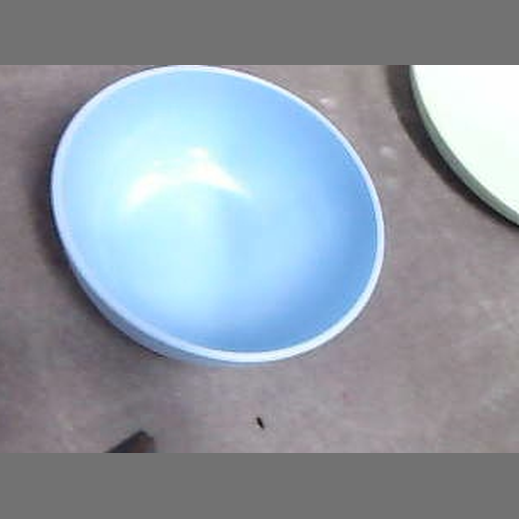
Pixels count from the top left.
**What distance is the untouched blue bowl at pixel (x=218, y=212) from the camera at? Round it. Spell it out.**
thirty-seven centimetres

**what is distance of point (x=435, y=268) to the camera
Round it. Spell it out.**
forty-one centimetres

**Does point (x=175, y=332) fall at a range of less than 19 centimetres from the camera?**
no

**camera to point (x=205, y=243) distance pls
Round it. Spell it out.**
thirty-six centimetres

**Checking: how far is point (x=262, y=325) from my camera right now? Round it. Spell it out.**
thirty-four centimetres

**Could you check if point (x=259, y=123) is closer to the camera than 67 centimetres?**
yes

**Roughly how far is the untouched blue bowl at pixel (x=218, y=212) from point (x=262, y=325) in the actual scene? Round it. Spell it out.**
six centimetres

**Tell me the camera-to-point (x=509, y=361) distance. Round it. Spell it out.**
thirty-nine centimetres

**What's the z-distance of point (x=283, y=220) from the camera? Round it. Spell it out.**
thirty-seven centimetres

